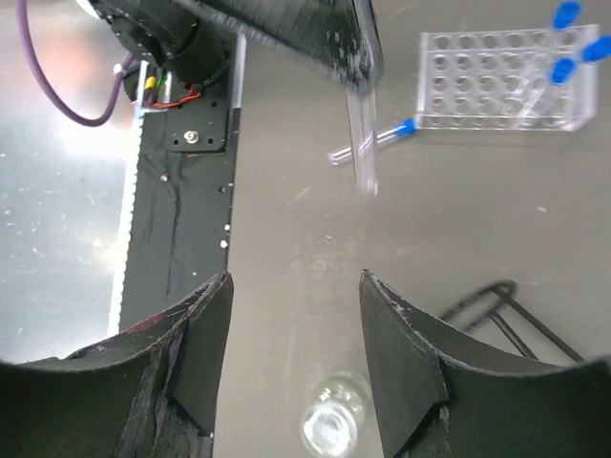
Q: Along the line the hand is pointing, how far ahead of the fingertips does the blue cap @ (565, 21) lie? Use centimetres.
A: about 18.4 cm
Q: I need to line up with the blue cap @ (565, 21). How far sideways? Use centimetres.
A: right 17.7 cm
